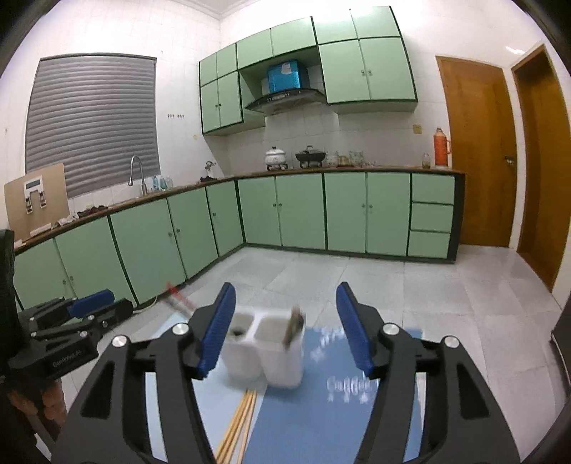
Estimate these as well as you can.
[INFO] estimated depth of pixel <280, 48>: 1.58 metres
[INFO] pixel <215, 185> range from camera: 1.96 metres
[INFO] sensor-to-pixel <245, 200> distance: 2.24 metres
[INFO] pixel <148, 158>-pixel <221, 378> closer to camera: pixel <221, 378>
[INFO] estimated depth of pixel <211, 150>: 2.53 metres
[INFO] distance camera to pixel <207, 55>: 2.11 metres
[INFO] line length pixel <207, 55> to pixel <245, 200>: 2.22 metres
